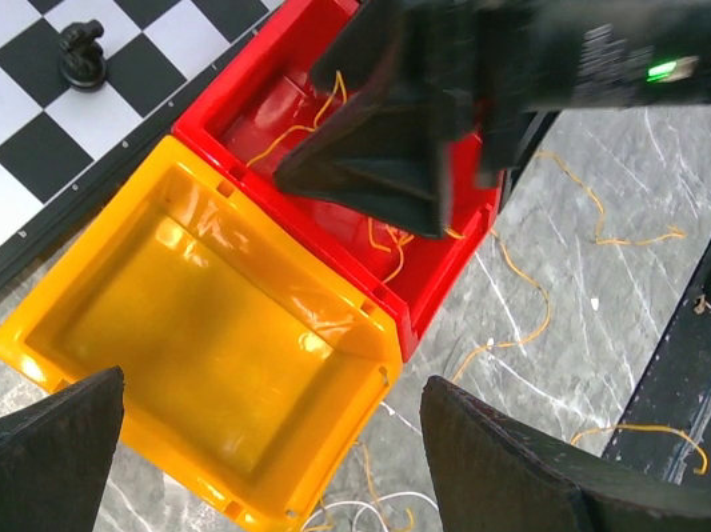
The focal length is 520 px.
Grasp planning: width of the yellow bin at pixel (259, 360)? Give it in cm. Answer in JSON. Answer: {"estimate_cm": 11.8}
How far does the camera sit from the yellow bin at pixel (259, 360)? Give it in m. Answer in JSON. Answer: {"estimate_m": 0.317}
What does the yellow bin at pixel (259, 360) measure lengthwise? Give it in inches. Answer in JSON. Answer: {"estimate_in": 6.8}
